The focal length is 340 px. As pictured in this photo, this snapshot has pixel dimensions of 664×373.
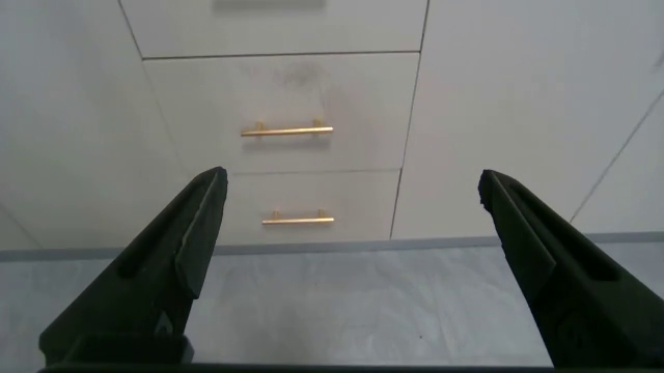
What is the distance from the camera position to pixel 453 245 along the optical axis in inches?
34.52

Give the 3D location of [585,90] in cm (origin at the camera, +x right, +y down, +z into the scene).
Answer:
(38.9, -14.4, 51.8)

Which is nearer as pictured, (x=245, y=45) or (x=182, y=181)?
(x=245, y=45)

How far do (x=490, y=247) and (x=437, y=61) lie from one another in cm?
57.4

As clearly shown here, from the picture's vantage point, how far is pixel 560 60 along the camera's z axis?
1.580 ft

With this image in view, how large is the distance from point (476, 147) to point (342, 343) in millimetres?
471

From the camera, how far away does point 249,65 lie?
48.5 cm

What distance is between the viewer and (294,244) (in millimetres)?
850

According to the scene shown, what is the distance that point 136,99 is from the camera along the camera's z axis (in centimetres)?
52.2

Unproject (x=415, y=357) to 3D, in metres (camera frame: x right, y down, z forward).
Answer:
(0.174, 0.352, 0.695)

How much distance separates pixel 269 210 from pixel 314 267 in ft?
0.70

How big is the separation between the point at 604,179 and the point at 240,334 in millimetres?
791

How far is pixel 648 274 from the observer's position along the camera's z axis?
2.738 ft

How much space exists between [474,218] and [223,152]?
0.52m

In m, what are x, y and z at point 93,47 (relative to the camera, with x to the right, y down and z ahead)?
(-0.322, -0.189, 0.465)

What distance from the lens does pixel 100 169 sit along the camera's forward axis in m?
0.63

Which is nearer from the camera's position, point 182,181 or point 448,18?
point 448,18

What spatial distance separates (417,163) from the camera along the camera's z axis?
2.014 ft

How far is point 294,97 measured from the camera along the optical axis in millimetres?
521

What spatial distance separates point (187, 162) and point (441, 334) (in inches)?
24.43
